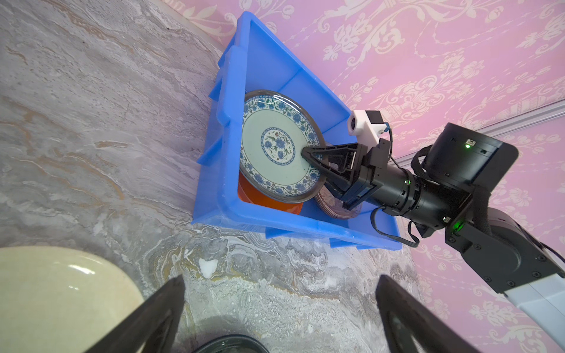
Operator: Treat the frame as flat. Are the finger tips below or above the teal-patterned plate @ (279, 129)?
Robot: below
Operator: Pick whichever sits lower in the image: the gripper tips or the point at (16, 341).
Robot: the point at (16, 341)
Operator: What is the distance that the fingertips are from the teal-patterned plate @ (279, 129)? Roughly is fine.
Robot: 9 in
